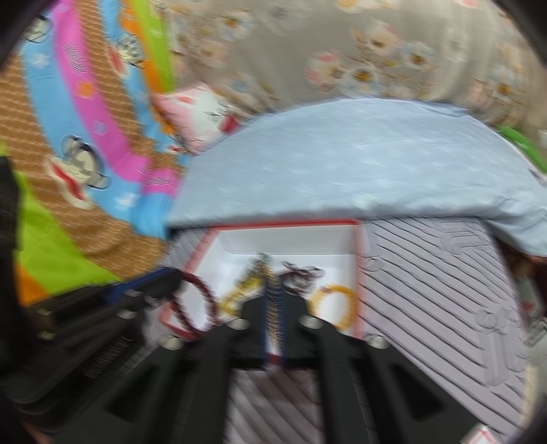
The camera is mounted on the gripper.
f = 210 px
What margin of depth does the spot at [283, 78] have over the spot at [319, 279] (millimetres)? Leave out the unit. 544
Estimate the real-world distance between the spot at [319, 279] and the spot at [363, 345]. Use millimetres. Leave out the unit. 225
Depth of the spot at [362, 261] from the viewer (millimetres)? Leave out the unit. 288
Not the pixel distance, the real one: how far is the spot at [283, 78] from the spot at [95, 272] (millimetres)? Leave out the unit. 1054
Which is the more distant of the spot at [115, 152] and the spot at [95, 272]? spot at [115, 152]
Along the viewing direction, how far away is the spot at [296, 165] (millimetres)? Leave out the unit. 492
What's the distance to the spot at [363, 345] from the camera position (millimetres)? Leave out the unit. 66
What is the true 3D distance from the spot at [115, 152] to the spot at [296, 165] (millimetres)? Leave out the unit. 553
